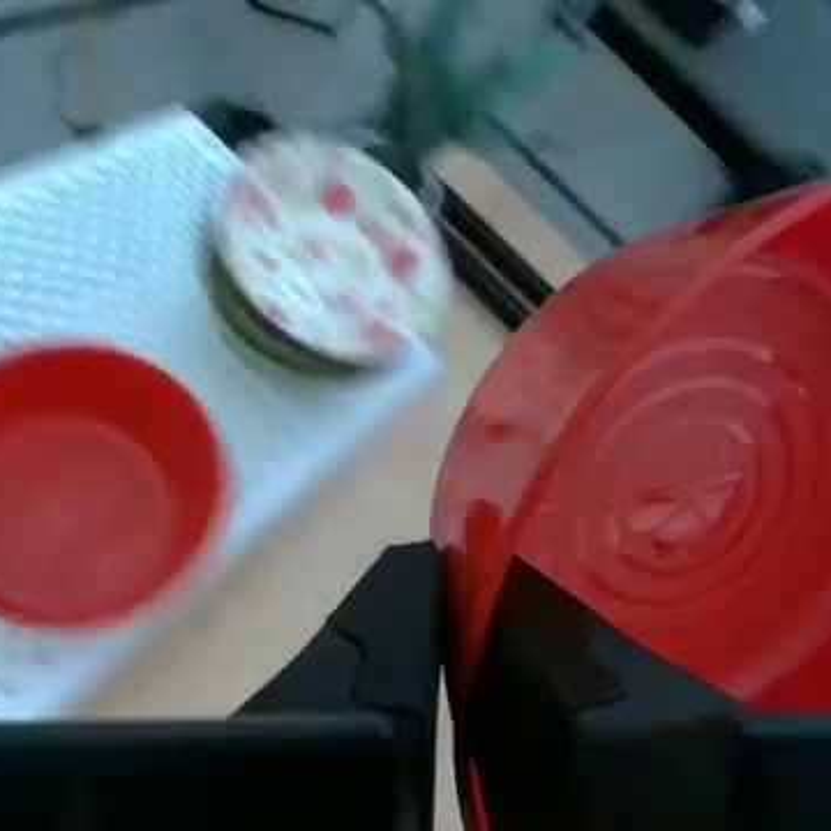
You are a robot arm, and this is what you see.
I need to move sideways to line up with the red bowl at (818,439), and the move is 75 millimeters right.
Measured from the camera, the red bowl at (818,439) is 138 millimeters away.
